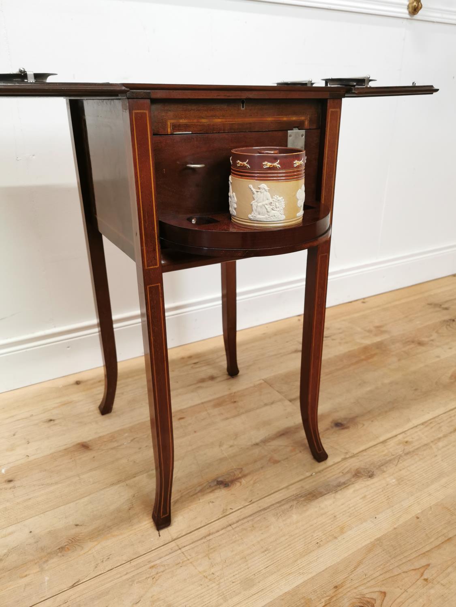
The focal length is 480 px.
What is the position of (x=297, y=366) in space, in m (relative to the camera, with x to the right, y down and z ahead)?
(0.25, 0.23, 1.72)

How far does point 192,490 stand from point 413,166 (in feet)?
5.92

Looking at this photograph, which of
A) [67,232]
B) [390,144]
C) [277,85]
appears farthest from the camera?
[390,144]

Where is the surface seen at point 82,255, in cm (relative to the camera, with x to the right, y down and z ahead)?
(-48, -16, 157)

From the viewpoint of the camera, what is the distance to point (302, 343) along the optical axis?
117 cm

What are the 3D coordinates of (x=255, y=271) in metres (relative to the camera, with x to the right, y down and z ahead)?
(0.11, -0.13, 1.93)

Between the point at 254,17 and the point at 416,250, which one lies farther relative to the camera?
the point at 416,250

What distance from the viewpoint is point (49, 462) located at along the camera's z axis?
1274 millimetres

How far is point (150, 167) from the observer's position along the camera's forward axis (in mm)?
826

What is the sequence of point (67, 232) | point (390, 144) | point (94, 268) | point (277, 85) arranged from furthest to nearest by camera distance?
point (390, 144), point (67, 232), point (94, 268), point (277, 85)

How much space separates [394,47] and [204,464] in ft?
5.87

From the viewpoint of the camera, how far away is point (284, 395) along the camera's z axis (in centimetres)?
155

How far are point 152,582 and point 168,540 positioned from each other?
4.0 inches

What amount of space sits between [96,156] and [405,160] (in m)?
1.62

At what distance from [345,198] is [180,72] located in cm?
89

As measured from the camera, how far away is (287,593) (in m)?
0.92

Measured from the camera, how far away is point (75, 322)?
1.63 m

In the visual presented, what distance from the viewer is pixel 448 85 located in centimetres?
218

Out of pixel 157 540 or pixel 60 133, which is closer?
pixel 157 540

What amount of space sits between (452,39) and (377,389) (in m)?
1.62

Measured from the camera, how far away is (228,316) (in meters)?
1.57

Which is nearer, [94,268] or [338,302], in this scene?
[94,268]

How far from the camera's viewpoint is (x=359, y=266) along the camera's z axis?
2240 millimetres
